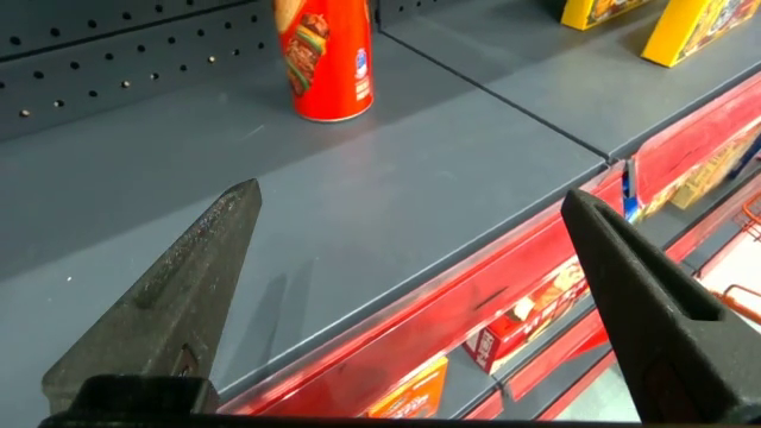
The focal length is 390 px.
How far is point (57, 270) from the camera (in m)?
0.230
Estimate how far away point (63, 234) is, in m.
0.250
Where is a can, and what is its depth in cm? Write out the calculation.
Pixel: (324, 25)
Edges: (285, 61), (370, 57)
Size in pixels = sqrt((370 - 285)^2 + (61 - 57)^2) = 85 px
True size ≈ 6.7 cm
Depth = focal length * true size / size in pixels = 390 * 6.7 / 85 = 30.7 cm
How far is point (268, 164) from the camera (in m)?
0.290
